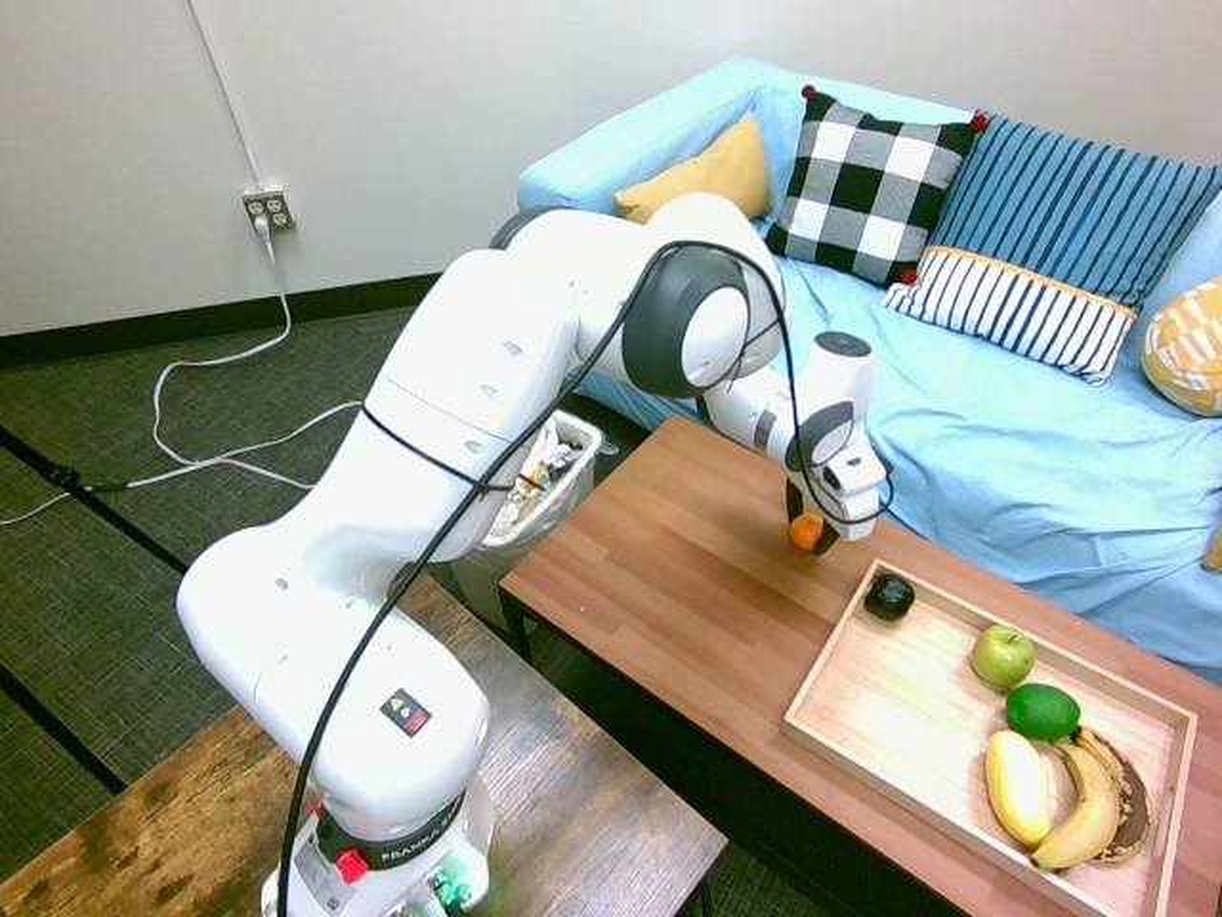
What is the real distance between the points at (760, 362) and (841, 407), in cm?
22.8
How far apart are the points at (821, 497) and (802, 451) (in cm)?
18.5
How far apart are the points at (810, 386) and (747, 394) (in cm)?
7.1
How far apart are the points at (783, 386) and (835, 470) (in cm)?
13.9
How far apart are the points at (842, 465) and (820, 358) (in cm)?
15.0
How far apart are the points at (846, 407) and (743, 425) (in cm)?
11.7
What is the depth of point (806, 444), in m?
0.841
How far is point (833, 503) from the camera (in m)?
0.983
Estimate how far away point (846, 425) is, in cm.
86.2
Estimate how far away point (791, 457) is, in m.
0.853
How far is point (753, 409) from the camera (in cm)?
87.3
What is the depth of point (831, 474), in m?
0.936
